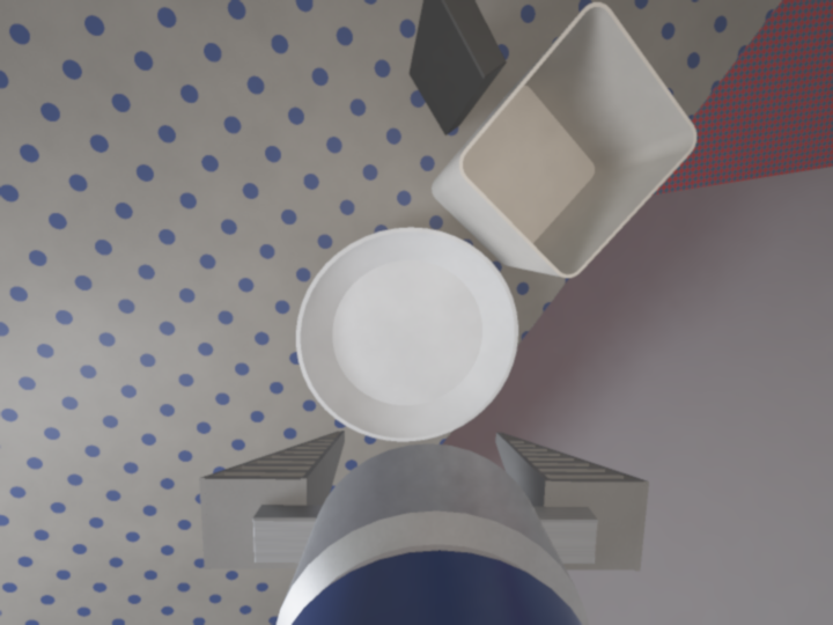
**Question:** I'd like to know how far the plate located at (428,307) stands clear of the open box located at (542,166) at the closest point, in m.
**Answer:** 0.010

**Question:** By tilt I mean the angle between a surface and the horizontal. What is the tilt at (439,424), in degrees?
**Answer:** 40

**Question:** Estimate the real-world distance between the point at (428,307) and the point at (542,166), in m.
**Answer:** 0.148

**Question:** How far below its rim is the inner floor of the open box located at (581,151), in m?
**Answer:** 0.088

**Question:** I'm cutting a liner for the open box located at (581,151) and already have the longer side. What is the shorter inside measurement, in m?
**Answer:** 0.096

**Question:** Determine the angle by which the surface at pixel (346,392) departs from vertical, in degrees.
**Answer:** 56

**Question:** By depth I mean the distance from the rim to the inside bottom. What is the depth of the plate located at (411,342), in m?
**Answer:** 0.017

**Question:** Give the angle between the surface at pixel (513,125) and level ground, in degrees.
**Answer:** 0

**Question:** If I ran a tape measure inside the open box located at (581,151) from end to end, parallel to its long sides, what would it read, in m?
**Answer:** 0.108

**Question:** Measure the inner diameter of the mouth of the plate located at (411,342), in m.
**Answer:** 0.175

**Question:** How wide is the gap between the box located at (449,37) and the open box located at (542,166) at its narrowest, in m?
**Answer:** 0.012

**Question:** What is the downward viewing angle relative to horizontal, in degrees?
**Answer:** 75

